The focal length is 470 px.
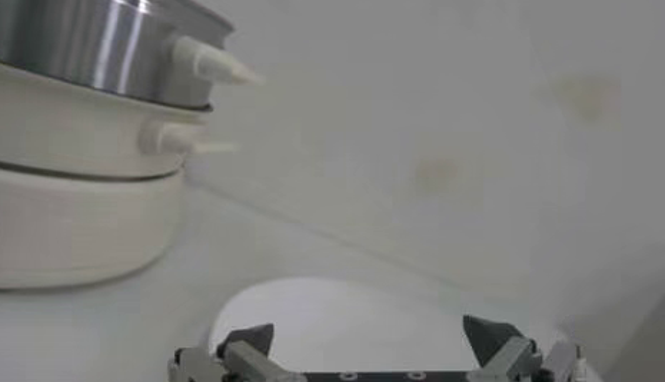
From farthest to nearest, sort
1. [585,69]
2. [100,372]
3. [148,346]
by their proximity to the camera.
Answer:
[585,69] > [148,346] > [100,372]

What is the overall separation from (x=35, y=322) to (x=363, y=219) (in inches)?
18.12

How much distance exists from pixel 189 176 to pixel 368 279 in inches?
12.49

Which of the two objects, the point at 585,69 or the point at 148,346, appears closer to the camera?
the point at 148,346

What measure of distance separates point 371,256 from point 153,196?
370 millimetres

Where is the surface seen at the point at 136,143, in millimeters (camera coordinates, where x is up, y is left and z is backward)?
(32, 136, -335)

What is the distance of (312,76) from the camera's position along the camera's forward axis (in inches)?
26.80

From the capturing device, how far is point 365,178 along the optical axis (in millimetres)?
687

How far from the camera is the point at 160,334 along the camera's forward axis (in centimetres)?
33.8

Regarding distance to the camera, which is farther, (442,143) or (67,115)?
(442,143)

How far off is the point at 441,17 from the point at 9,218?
0.552 metres

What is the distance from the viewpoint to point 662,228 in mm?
644

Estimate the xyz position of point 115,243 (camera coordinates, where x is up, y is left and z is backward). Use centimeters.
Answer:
(-4.0, 16.4, -36.0)

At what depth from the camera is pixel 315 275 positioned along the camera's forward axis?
0.544 metres

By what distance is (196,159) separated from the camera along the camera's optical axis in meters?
0.713

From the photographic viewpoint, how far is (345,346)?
1.302ft

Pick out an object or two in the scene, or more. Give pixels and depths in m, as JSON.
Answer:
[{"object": "white plate", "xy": [346, 306], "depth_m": 0.449}, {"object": "steamer", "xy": [46, 20], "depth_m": 0.273}]

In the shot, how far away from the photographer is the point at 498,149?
659 millimetres
